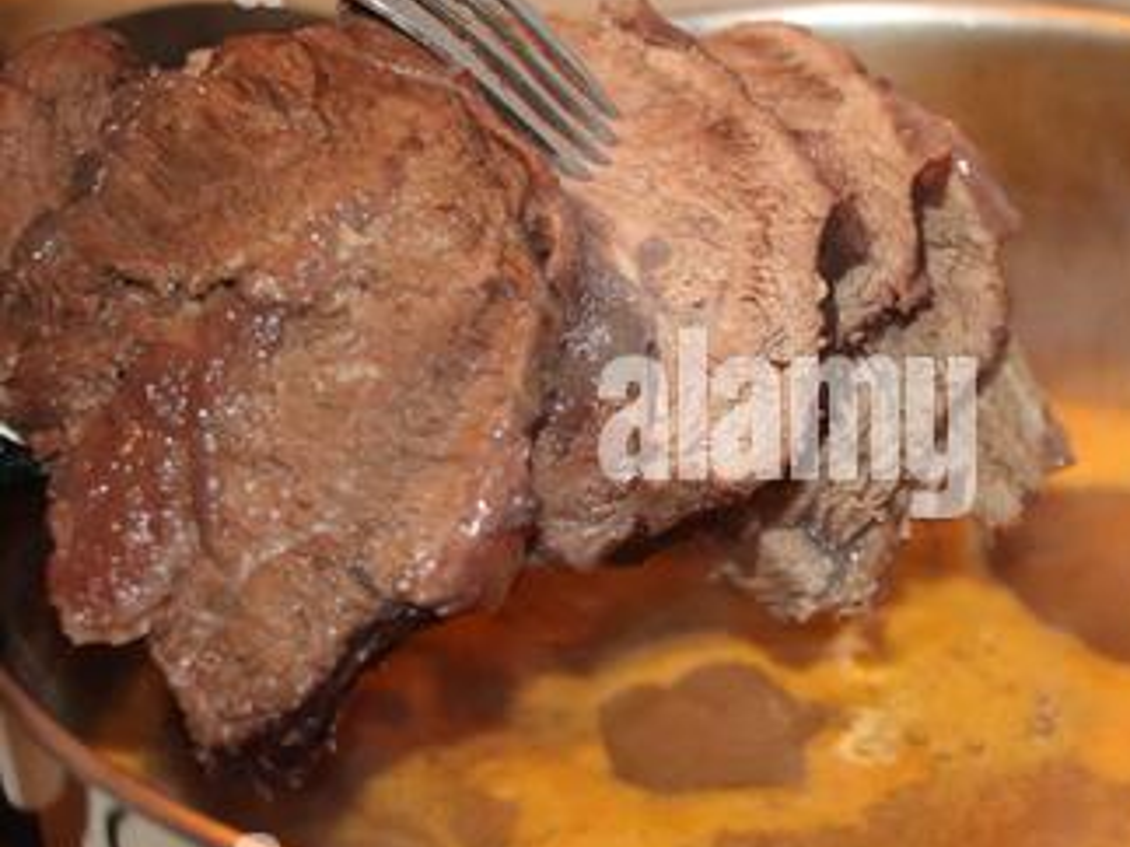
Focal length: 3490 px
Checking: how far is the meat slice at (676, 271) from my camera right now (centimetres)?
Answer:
58.5
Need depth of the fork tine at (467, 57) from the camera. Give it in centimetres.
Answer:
61.0
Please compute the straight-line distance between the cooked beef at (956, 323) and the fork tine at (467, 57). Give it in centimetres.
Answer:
10.4
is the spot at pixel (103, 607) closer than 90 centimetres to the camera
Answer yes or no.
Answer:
Yes
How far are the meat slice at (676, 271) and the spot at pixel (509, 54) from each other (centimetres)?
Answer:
5.7
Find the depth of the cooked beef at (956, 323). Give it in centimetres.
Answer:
64.3
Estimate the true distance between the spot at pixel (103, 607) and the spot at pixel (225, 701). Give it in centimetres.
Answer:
2.5
